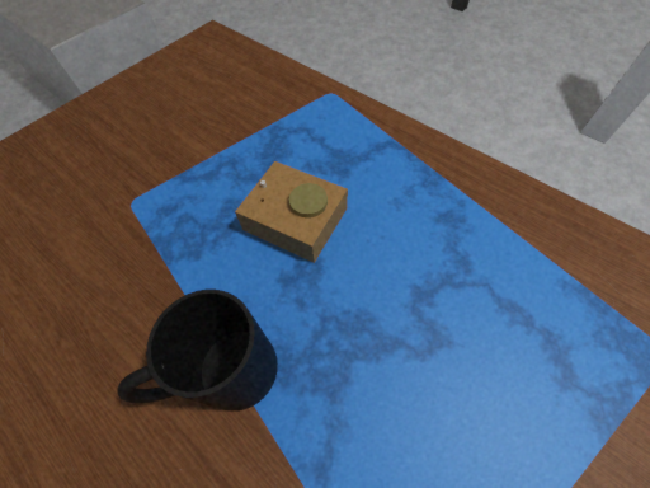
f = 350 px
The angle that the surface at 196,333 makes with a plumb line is 0 deg.
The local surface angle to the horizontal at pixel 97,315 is 0 deg.
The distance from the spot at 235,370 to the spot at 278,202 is 19 cm.
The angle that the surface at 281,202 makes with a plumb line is 90 deg.
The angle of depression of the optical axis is 60 deg.
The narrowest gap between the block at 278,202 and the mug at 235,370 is 9 cm.
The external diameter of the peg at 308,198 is 4 cm.
